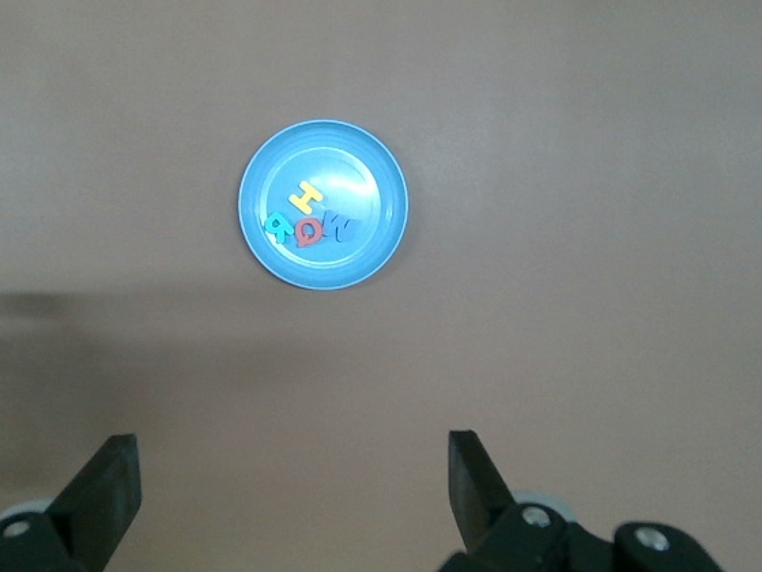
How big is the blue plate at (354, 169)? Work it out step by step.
Physical size ≈ 20.0 cm
Edges: (237, 205), (408, 205)
Size in pixels = 408 - 237 = 171 px
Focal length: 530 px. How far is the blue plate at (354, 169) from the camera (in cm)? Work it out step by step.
Depth = focal length · physical size / size in pixels = 530 · 20.0 / 171 = 62.0 cm
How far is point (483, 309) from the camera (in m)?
0.645
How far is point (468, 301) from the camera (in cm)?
64.5
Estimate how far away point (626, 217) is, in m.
0.638
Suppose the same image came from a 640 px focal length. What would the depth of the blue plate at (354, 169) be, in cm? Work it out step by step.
Depth = focal length · physical size / size in pixels = 640 · 20.0 / 171 = 74.9 cm
